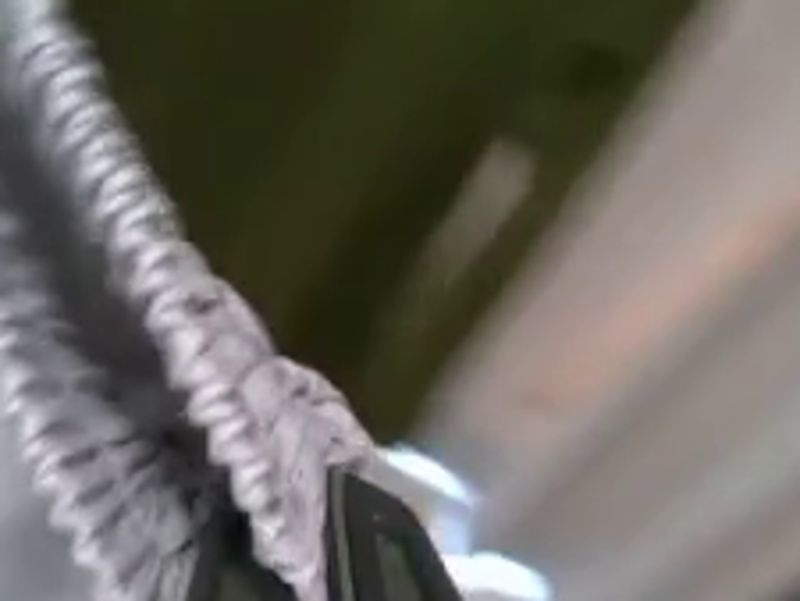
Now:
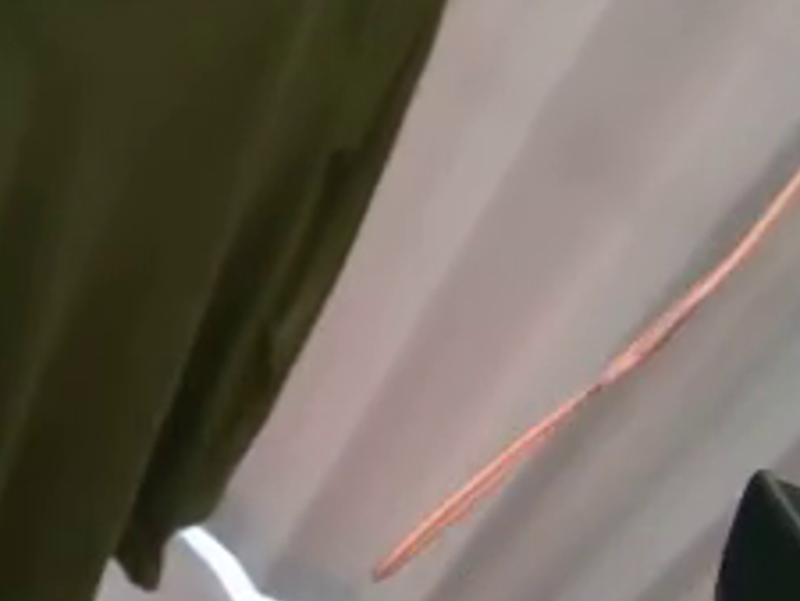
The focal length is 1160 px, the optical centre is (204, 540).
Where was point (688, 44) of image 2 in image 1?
out of view
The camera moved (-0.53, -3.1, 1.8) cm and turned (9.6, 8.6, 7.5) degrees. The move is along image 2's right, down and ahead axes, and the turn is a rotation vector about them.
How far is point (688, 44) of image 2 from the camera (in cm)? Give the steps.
Match in image 1: out of view, so can't triangulate
Depth by eye ≈ 100.8 cm
